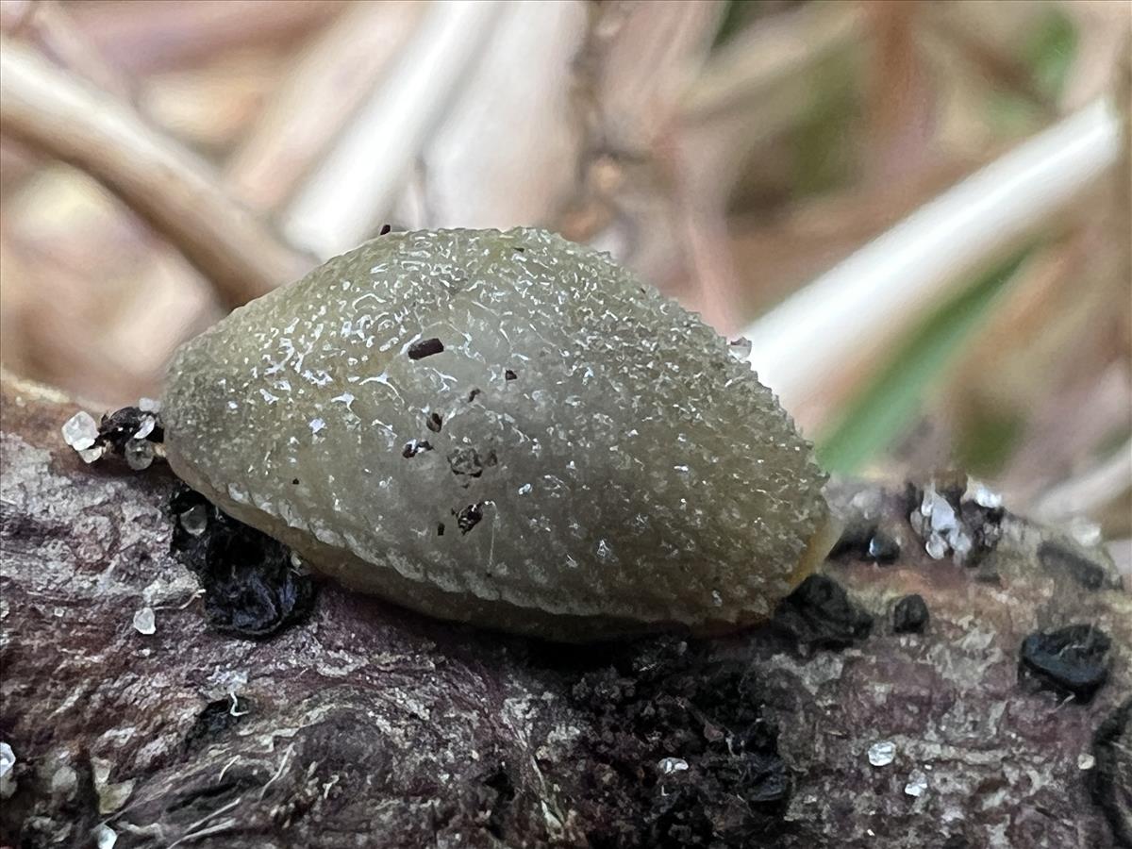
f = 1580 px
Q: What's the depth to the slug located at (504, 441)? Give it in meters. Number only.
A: 0.030
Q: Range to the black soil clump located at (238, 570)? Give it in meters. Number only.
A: 0.030
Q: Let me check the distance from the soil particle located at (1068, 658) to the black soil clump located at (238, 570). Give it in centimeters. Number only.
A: 1.6
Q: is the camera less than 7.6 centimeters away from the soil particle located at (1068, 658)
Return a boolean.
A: true
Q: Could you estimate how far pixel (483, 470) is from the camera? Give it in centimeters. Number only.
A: 2.9
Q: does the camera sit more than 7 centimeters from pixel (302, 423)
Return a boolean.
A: false
